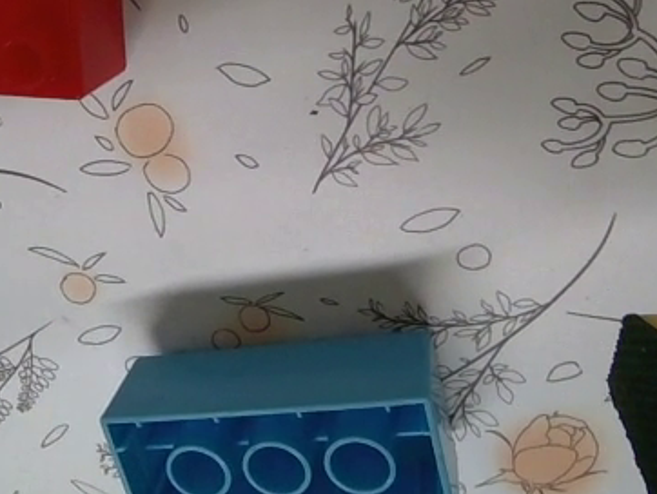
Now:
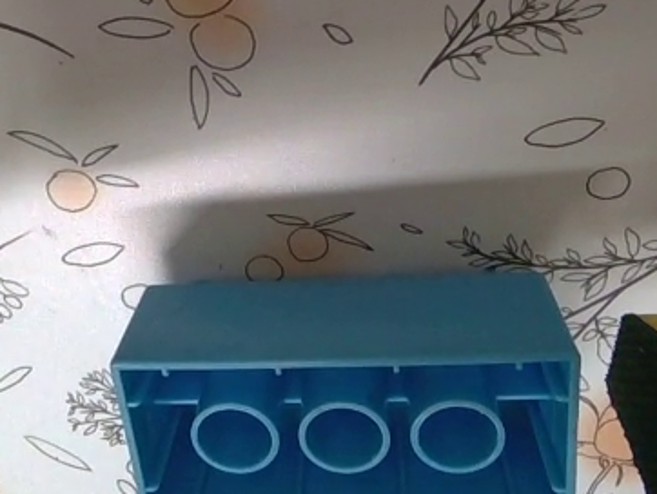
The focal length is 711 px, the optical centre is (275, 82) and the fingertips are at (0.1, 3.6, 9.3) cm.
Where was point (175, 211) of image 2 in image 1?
[152, 299]
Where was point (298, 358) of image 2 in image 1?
[230, 409]
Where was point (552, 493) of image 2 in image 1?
out of view
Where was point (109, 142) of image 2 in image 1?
[99, 251]
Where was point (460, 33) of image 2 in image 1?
[335, 153]
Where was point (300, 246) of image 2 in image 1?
[249, 320]
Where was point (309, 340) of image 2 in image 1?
[241, 395]
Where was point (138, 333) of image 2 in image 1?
[122, 395]
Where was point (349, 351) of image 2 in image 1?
[268, 402]
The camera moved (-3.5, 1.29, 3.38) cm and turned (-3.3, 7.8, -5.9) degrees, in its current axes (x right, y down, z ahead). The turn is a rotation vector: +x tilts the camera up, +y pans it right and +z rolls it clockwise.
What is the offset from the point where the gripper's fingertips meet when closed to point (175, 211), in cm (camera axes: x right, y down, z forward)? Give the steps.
Match in image 1: (152, 299)
Lens distortion: small
Corrected for the turn = (152, 299) rotated by (3.3, -7.8, 5.9) degrees = (32, 243)
Disparity in x = 32 − 175 = -143 px
Pixels from centre = 32 − 275 = -243 px
Depth = (focal length × move right − pixels from centre × move ahead) / disparity = (711 × (-3.5) − (-243) × 3.38) / (-143) = (-2488.5 − (-821.34)) / (-143) = -1667.16 / (-143) = 11.7 cm
Right of the camera = (x − centre x) × depth / focal length = (175 − 275) × 11.7 / 711 = -1.6 cm
Down from the camera = (y − centre y) × depth / focal length = (211 − 82) × 11.7 / 711 = 2.1 cm
From the fingertips = (right, down, depth) − fingertips = (-1.6, 2.1, 11.7) − (0.1, 3.6, 9.3) = (-1.7, -1.5, 2.4) cm
Between the fingers? no
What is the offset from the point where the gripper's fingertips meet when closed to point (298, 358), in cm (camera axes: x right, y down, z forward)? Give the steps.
Match in image 1: (230, 409)
Lens distortion: small
Corrected for the turn = (230, 409) rotated by (3.3, -7.8, 5.9) degrees = (102, 356)
Disparity in x = 102 − 298 = -196 px
Pixels from centre = 102 − 275 = -173 px
Depth = (focal length × move right − pixels from centre × move ahead) / disparity = (711 × (-3.5) − (-173) × 3.38) / (-196) = (-2488.5 − (-584.74)) / (-196) = -1903.76 / (-196) = 9.7 cm
Right of the camera = (x − centre x) × depth / focal length = (298 − 275) × 9.7 / 711 = 0.3 cm
Down from the camera = (y − centre y) × depth / focal length = (358 − 82) × 9.7 / 711 = 3.8 cm
From the fingertips = (right, down, depth) − fingertips = (0.3, 3.8, 9.7) − (0.1, 3.6, 9.3) = (0.2, 0.2, 0.4) cm
Between the fingers? yes
